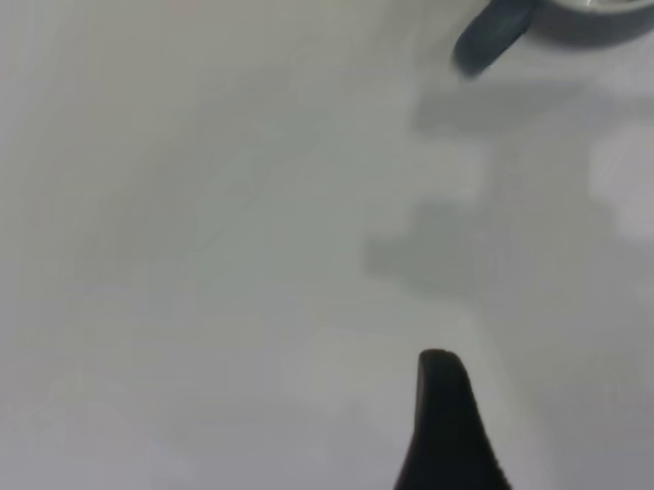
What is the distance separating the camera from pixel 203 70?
1.231ft

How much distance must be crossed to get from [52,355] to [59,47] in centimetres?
20.9

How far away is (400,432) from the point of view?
0.389 m

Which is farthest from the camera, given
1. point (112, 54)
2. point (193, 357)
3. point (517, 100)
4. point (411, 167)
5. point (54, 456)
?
point (54, 456)

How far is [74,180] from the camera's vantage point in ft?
1.352

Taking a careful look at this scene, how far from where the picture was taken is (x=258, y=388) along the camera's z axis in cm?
40.8

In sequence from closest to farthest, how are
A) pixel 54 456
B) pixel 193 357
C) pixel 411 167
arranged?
pixel 411 167, pixel 193 357, pixel 54 456

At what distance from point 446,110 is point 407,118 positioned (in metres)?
0.022

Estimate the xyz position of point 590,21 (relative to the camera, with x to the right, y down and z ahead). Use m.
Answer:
(0.127, -0.115, 0.314)

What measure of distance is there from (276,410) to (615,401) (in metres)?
0.305

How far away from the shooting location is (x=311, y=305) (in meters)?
0.387

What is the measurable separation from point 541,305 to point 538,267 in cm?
2.2

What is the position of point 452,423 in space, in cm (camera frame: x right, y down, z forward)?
(1.8, 2.6, 9.7)

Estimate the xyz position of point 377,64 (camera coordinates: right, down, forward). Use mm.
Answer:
(24, -104, 347)

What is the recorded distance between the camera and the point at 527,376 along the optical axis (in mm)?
361

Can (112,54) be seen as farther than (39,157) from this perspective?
No

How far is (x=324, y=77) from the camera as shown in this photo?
1.168 ft

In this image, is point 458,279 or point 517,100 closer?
point 517,100

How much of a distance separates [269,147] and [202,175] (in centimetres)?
4.8

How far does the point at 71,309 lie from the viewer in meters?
0.433

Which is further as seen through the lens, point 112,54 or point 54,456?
point 54,456

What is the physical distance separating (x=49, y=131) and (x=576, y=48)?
32.1cm

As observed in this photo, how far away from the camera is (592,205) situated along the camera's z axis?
33.3 centimetres
